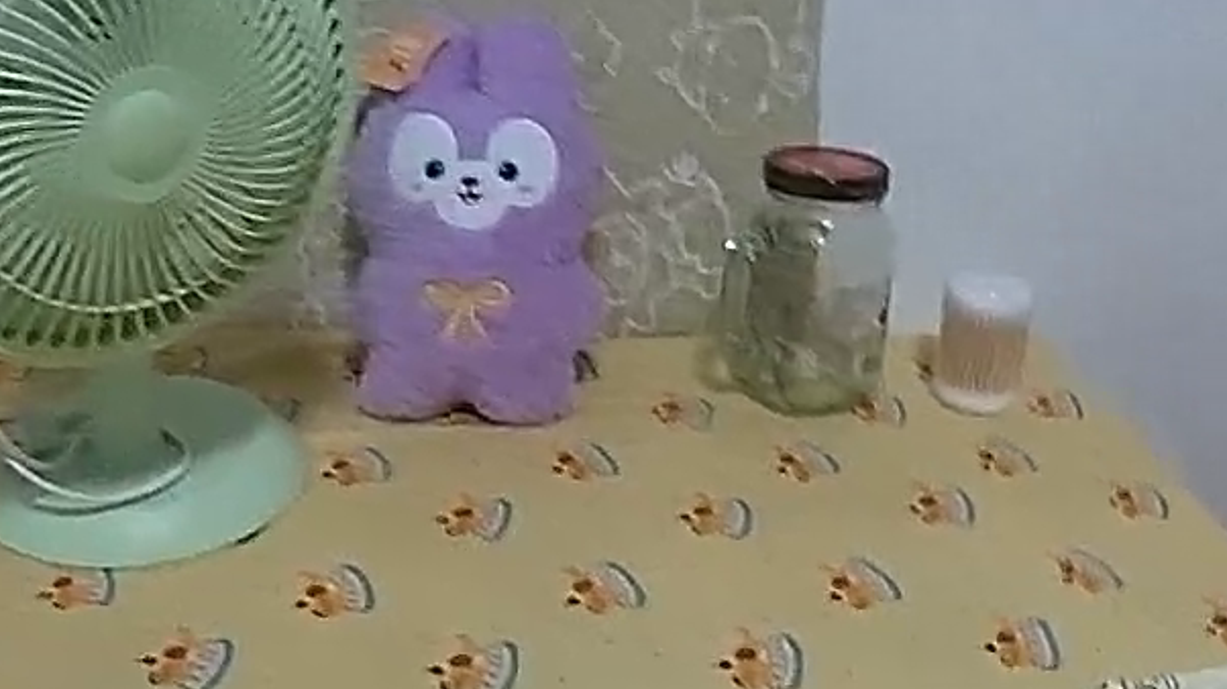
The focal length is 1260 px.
[request] If a sheet slid horizontally across the camera's lens and covered the purple plush bunny at x=477, y=174 before the green desk fan at x=94, y=80, which side did it come in from, left or right?
[reply] Right.
[request] With x increasing toward the image's left edge, which of the green desk fan at x=94, y=80 or the purple plush bunny at x=477, y=174 has the larger x?
[reply] The green desk fan.
